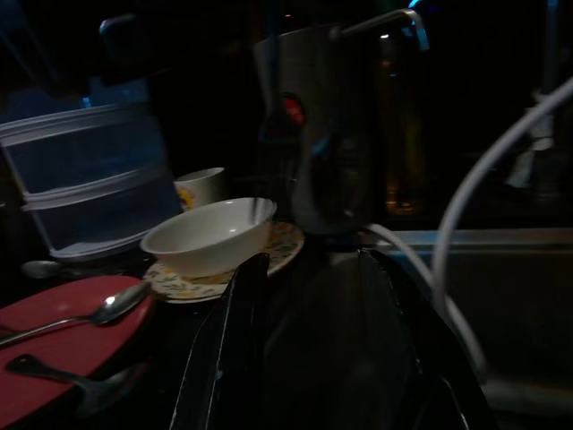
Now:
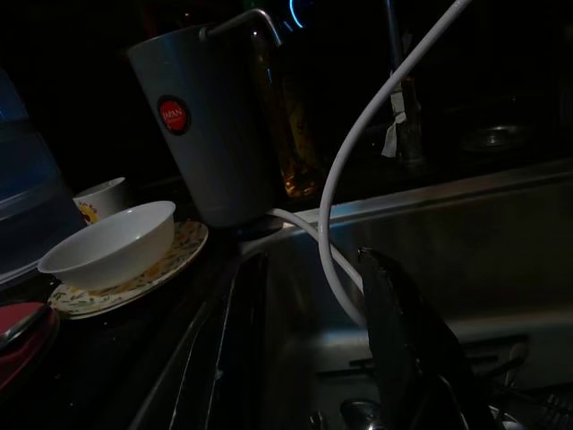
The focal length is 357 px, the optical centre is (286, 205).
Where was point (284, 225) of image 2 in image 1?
[379, 242]
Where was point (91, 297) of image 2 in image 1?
[183, 283]
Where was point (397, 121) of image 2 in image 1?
[536, 147]
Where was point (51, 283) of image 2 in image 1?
[145, 259]
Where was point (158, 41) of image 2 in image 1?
[287, 37]
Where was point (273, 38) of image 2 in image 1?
[417, 41]
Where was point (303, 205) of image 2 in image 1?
[402, 225]
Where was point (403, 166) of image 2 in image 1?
[529, 199]
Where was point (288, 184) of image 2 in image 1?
[390, 199]
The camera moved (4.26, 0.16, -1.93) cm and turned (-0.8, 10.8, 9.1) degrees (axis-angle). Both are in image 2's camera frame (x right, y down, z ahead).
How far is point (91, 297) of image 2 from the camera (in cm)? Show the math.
Match in image 1: (183, 283)
Lens distortion: small
Corrected for the turn = (183, 283) rotated by (0.8, -10.8, -9.1) degrees = (121, 305)
Disparity in x = 121 - 91 = 30 px
Pixels from centre = 121 - 286 = -165 px
Depth = (focal length * move right - pixels from centre * move ahead) / disparity = (357 * 4.26 - (-165) * (-1.93)) / 30 = (1520.82 - 318.45) / 30 = 1202.37 / 30 = 40.1 cm
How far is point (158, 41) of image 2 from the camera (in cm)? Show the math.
Match in image 1: (287, 37)
Lens distortion: small
Corrected for the turn = (287, 37) rotated by (0.8, -10.8, -9.1) degrees = (191, 34)
Disparity in x = 191 - 158 = 33 px
Pixels from centre = 191 - 286 = -95 px
Depth = (focal length * move right - pixels from centre * move ahead) / disparity = (357 * 4.26 - (-95) * (-1.93)) / 33 = (1520.82 - 183.35) / 33 = 1337.47 / 33 = 40.5 cm
